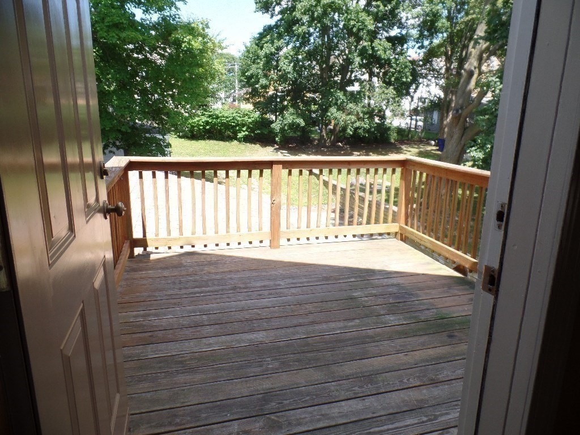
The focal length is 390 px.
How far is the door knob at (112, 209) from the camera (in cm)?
137.7
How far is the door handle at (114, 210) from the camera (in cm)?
137.7
